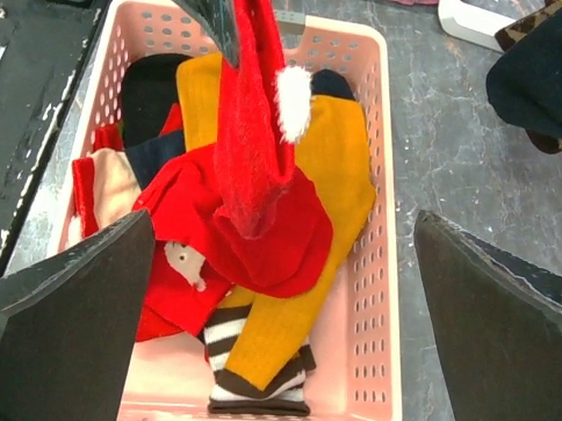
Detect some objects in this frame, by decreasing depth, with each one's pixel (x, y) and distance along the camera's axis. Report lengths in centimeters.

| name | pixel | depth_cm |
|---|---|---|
| black sock | [149, 91] | 39.6 |
| mustard yellow sock | [333, 153] | 38.0 |
| brown striped sock | [231, 393] | 32.4 |

